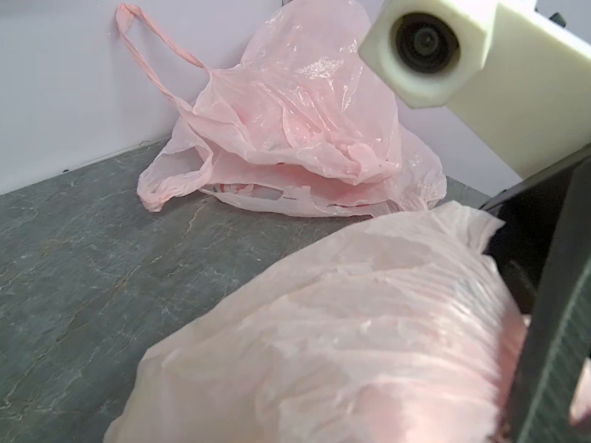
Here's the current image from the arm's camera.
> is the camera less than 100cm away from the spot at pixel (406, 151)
Yep.
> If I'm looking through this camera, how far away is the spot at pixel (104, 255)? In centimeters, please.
It's 45.3cm away.
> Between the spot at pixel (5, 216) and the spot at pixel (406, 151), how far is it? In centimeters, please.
Best guess: 48.9cm.
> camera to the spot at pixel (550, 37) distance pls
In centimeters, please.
Maybe 9.5cm.
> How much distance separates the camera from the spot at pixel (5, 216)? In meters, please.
That's 0.491m.
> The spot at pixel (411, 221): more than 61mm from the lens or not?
Yep.
